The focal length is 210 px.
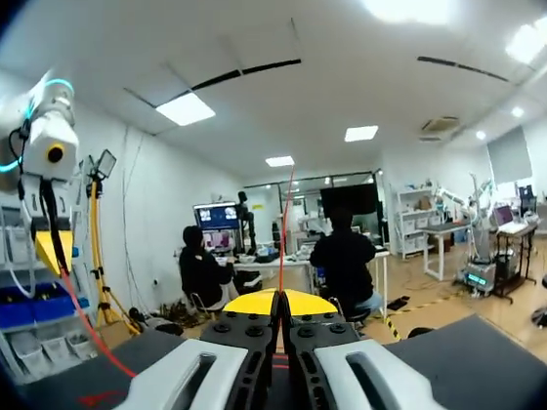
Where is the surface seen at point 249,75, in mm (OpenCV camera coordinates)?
(-260, -1343, 1833)

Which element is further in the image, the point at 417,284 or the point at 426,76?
the point at 417,284

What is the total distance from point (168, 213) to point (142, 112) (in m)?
1.635

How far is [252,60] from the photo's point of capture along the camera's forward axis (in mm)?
1583

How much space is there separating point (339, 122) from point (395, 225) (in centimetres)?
282.8

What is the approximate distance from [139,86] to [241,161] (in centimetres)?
333.9

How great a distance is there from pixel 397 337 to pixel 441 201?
1826 millimetres

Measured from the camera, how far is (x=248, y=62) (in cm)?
162.5

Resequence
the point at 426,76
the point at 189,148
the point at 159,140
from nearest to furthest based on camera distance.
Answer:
the point at 426,76, the point at 159,140, the point at 189,148

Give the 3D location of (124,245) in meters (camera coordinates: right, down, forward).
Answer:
(-1.875, 0.514, 2.061)

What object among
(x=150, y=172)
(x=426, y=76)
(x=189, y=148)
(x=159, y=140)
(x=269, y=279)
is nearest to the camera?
(x=426, y=76)

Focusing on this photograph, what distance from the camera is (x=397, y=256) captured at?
4027mm

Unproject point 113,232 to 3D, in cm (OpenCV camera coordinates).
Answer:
(-192.7, 34.2, 191.8)

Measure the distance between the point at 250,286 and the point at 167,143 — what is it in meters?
2.759

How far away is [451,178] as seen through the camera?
3.666m

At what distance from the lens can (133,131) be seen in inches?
91.78

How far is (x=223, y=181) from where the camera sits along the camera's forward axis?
525.9 centimetres

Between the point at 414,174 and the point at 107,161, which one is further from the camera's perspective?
the point at 414,174

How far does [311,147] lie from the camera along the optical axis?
165.29 inches

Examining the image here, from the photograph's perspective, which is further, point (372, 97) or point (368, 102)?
point (368, 102)

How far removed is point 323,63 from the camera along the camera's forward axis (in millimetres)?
1676

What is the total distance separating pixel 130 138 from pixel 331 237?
284.7 cm

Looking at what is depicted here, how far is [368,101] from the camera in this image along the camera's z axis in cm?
235.7
